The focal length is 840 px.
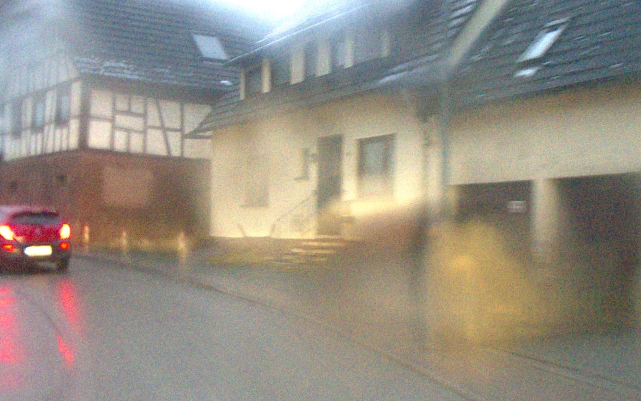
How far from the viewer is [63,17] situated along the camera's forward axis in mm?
26701

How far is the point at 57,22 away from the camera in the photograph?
26337 mm

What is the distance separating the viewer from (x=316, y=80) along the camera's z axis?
21.2m

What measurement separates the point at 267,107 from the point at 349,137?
3.65 metres

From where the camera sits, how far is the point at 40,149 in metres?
27.5

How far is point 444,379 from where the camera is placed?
7710mm

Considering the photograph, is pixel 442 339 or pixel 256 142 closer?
pixel 442 339

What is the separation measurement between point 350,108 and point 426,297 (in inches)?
254

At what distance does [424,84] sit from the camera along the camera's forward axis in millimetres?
17229

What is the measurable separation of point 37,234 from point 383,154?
7802 millimetres

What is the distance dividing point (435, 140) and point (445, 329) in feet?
23.7

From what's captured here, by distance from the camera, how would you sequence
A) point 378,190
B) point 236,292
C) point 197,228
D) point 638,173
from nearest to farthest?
point 638,173
point 236,292
point 378,190
point 197,228

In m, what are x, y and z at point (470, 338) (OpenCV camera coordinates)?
(1.76, 1.53, 9.95)

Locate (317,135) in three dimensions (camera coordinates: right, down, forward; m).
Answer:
(-0.08, -1.53, 20.82)

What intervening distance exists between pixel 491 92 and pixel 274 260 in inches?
343

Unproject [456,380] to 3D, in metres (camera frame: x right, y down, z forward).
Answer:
(1.23, 1.55, 7.66)

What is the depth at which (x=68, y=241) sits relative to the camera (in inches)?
698

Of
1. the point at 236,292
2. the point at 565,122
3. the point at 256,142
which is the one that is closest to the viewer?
the point at 565,122

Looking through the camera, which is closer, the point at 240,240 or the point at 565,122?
the point at 565,122

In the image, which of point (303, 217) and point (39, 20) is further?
point (39, 20)

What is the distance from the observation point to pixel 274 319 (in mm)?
11807

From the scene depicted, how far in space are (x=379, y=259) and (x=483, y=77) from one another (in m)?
4.82

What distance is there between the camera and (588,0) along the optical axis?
49.8 ft
